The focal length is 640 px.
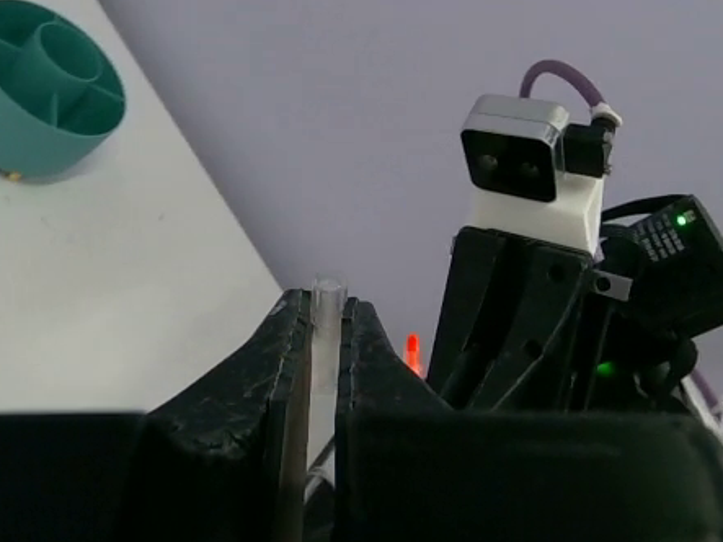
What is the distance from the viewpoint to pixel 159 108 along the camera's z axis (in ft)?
2.682

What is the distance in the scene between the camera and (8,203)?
57.6cm

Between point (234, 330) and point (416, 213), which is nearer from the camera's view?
point (234, 330)

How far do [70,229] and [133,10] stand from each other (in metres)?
0.389

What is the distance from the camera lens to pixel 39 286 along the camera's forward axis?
1.853 feet

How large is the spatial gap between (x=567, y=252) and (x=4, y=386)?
44.5 cm

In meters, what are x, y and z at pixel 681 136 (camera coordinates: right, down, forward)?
(0.336, -0.142, 0.667)

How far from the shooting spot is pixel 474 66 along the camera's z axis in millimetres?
721

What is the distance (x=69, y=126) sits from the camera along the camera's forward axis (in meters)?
0.613

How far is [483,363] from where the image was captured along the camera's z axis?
0.269 meters

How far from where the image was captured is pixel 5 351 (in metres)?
0.514

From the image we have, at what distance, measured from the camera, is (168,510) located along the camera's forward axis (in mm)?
44

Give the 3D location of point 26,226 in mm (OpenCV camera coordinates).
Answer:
(-308, -41, 582)

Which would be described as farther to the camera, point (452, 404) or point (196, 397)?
point (452, 404)

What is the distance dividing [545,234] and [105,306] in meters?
0.468

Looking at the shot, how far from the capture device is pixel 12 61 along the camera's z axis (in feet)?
1.761

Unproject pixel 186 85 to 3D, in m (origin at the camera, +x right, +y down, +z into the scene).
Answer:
(-0.237, -0.252, 0.855)

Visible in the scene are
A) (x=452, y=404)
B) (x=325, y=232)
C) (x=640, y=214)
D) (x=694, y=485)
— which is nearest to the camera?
(x=694, y=485)

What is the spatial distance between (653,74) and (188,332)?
0.558m

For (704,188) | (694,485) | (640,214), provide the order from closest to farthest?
(694,485) < (640,214) < (704,188)

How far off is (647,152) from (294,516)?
691mm

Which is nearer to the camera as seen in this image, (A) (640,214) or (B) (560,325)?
(B) (560,325)

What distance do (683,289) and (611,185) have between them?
0.404m
